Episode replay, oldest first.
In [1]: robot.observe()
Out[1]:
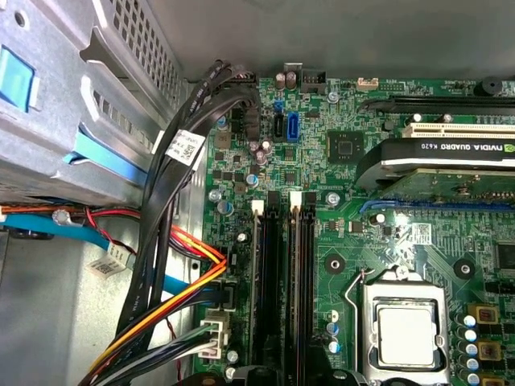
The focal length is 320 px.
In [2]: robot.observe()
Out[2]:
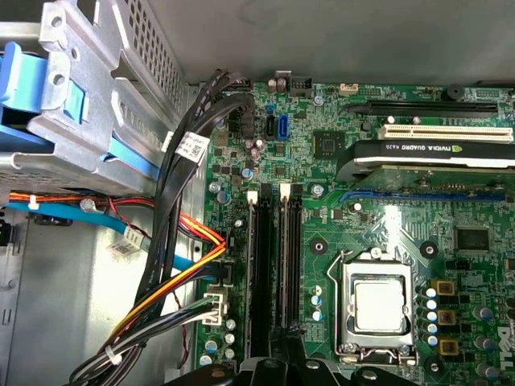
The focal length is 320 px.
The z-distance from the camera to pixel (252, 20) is 7.0 inches.
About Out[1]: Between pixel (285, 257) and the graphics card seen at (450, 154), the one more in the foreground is the graphics card seen at (450, 154).
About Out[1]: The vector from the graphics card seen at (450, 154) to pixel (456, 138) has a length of 0.3 inches.
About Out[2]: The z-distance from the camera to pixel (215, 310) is 7.5 inches.
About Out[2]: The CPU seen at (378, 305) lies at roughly 8.1 inches from the camera.
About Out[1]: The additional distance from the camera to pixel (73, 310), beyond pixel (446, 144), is 3.1 inches.
